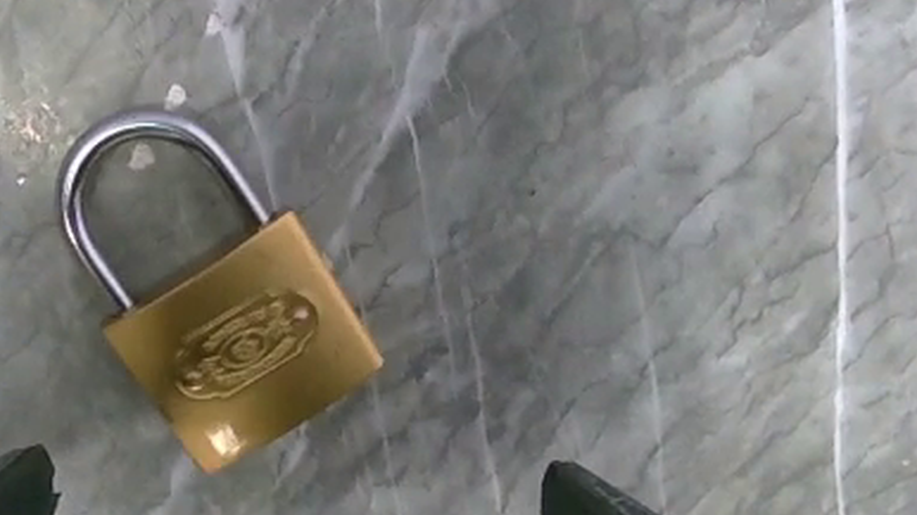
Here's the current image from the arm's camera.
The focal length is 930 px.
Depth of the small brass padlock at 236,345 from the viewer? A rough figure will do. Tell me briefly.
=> Looks like 6 inches.
